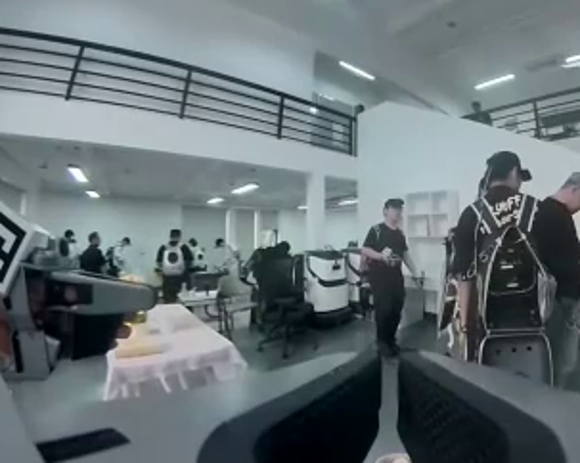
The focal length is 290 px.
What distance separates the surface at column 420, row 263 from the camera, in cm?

364.7 centimetres.

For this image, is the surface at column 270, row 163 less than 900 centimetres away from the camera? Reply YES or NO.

YES.

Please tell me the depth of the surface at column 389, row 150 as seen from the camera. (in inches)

165.4 inches.

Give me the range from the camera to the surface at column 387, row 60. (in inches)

215.8 inches.

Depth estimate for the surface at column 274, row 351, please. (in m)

3.273 metres.

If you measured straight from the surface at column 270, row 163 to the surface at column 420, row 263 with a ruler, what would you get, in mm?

2616 millimetres.

